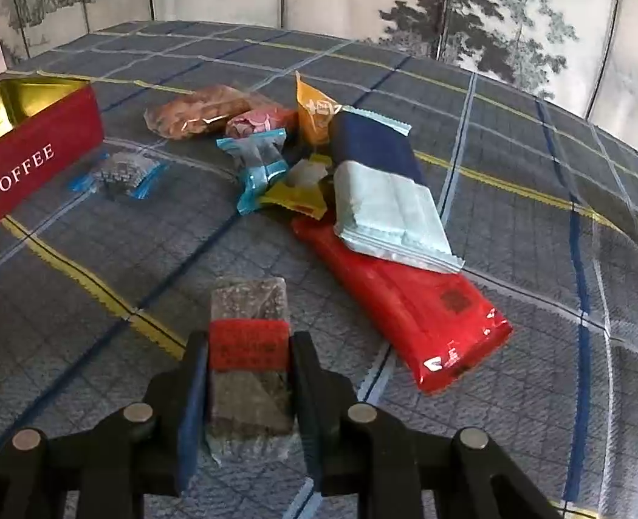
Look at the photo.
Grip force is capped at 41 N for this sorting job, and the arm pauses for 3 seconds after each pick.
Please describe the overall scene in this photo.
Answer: A black two-fingered gripper reaches over a surface covered with dark checked fabric. A pile of colourful wrapped packets lies ahead of it, and part of a red box with a gold inside shows at the left. Behind the surface is a pale backdrop with a tree pattern.
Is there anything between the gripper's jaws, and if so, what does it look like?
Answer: Between the jaws is a small clear-wrapped block with a red band around its middle.
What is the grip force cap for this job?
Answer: 41 N
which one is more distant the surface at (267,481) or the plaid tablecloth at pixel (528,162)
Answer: plaid tablecloth at pixel (528,162)
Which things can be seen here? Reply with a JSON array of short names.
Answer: ["black gripper", "clear-wrapped block with red band", "long red packet", "dark blue and pale blue packet", "orange packet", "yellow packet", "light blue packet", "pink-red packet", "brownish wrapped item", "clear packet with blue ends", "red box with gold inside", "checked cloth", "tree-patterned backdrop"]
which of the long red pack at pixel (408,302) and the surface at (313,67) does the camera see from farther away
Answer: surface at (313,67)
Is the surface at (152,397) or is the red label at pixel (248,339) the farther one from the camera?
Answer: red label at pixel (248,339)
